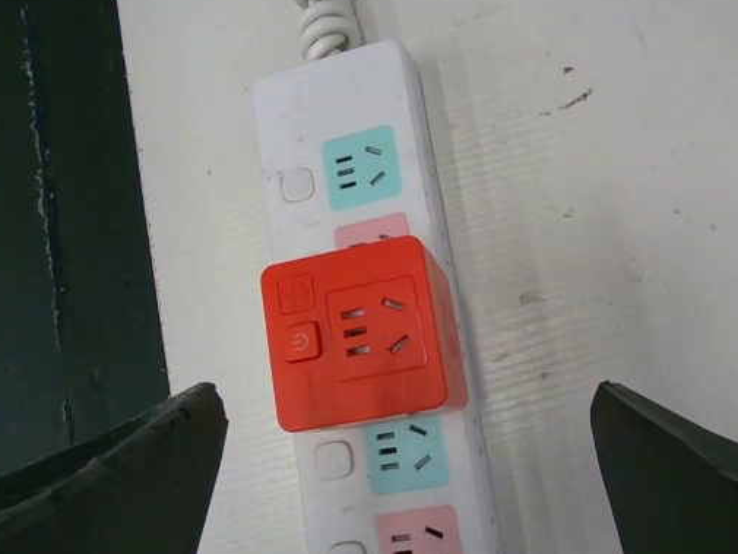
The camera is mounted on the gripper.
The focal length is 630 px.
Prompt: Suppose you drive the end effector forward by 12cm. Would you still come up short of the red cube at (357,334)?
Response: No.

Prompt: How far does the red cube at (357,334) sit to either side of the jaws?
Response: Left 1.8cm.

